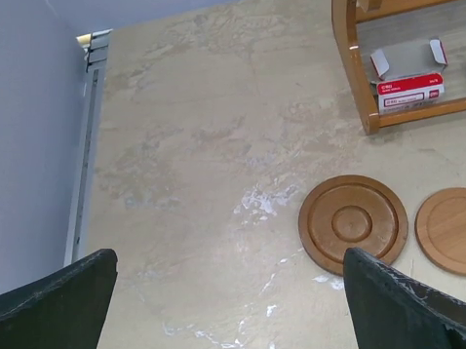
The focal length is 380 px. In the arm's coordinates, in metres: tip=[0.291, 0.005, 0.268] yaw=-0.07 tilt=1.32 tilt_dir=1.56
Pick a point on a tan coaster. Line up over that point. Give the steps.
Tan coaster: at (464, 229)
Spot straight below the gripper: (292, 337)
Error right in the picture ≈ 0.174 m
Error up in the picture ≈ 0.092 m
Picture right, in the arm's axes = (cos(yaw), sin(yaw)) = (cos(-0.07), sin(-0.07)) = (0.998, -0.070)
Picture up, in the arm's axes = (-sin(yaw), cos(yaw)) = (0.070, 0.998)
Move = error right * picture right + error up * picture up = 0.174 * (0.998, -0.070) + 0.092 * (0.070, 0.998) = (0.180, 0.080) m
Goal = tip + move = (0.291, 0.005) + (0.180, 0.080) = (0.471, 0.085) m
Distance to move = sqrt(0.180^2 + 0.080^2) = 0.197 m
Lined up before the move (within 0.02 m)? 0.197 >= 0.02, so no
